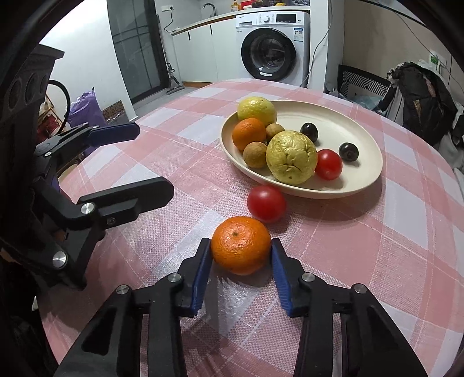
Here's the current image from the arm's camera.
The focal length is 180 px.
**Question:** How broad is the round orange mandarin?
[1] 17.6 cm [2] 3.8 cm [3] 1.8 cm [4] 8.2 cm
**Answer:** 2

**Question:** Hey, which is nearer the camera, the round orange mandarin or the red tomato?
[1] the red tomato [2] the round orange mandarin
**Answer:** 2

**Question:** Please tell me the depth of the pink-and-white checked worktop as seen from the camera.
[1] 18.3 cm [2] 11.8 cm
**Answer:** 2

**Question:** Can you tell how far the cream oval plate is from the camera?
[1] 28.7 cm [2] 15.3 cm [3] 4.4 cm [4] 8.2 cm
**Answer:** 2

